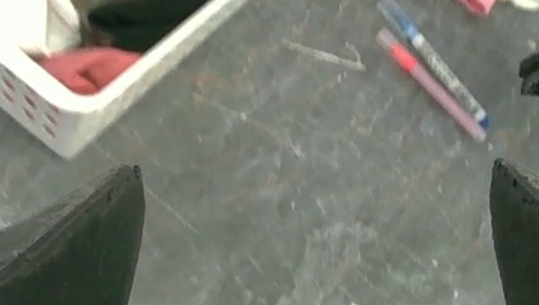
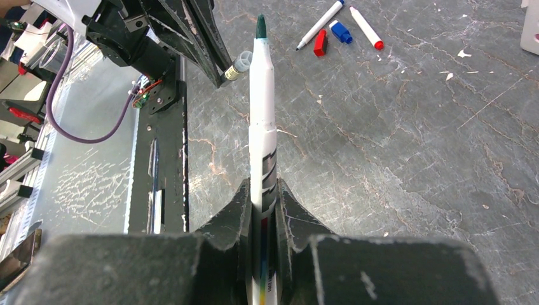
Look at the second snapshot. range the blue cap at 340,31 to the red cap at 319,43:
1.1 in
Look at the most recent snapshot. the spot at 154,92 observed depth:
20.2 in
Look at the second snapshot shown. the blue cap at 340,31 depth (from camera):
13.0 in
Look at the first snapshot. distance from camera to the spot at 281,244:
16.2 in
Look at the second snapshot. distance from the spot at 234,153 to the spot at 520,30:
12.2 in
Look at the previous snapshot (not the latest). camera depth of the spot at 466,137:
20.0 in
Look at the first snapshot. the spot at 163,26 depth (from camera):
13.4 in
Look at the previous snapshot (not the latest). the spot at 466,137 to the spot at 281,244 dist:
7.5 in
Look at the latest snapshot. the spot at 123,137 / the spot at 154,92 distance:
4.2 in
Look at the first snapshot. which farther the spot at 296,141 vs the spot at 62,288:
the spot at 296,141
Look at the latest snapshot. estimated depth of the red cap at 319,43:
13.4 in
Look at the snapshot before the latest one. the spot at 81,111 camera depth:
12.3 in
